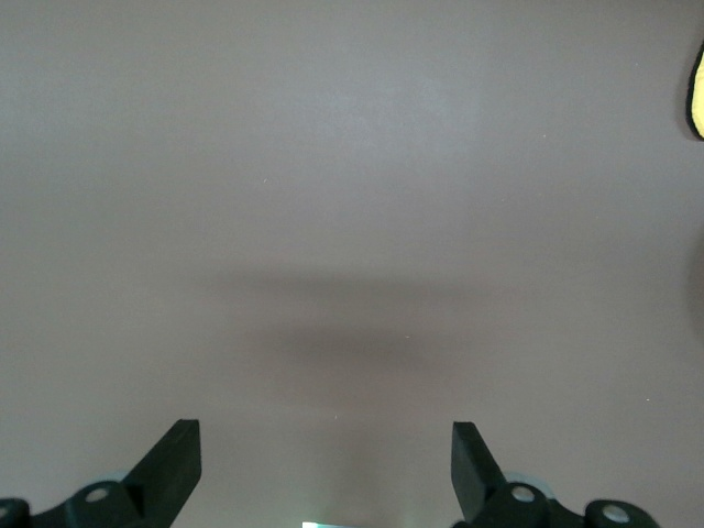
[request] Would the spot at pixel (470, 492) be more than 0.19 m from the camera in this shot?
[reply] no
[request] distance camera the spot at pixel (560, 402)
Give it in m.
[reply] Looks like 0.622 m.
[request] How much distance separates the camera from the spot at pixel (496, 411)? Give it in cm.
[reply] That's 62.8 cm.
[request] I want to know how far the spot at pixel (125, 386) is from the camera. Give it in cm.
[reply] Close to 63.9 cm.
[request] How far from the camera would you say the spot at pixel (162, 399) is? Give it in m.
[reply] Depth: 0.642 m.
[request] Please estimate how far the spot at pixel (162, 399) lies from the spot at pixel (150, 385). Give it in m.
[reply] I'd say 0.028 m.
